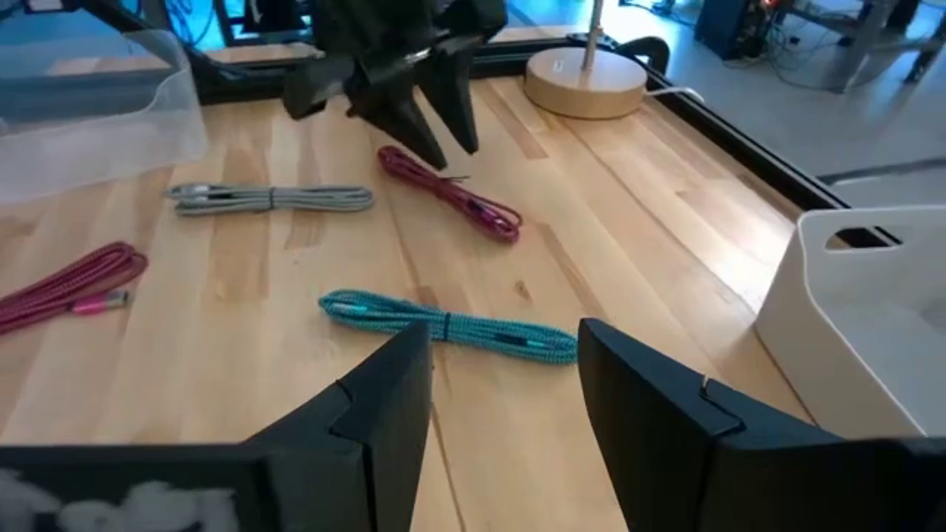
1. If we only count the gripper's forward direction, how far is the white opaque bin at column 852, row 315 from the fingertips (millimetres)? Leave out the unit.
202
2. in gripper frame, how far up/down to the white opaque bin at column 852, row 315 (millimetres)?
down: 94
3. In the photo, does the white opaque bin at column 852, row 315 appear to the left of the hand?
No.
